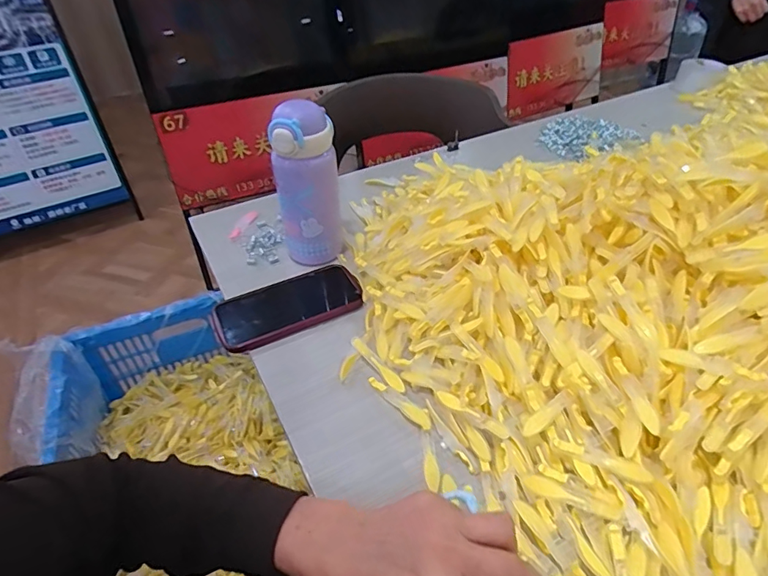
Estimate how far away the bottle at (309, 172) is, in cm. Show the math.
Edges: (297, 98), (313, 266)
Real size parallel to the image plane ≈ 20.3 cm
Size in the image = √((313 - 297)² + (266 - 98)²) = 169 px
Focal length ≈ 480 px
Distance from the camera = focal length · real size / size in the image = 480 · 20.3 / 169 = 57.7 cm
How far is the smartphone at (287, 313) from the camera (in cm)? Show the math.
Edges: (215, 333), (359, 282)
Real size parallel to the image plane ≈ 18.0 cm
Size in the image = √((359 - 215)² + (333 - 282)²) = 153 px
Distance from the camera = focal length · real size / size in the image = 480 · 18.0 / 153 = 56.5 cm
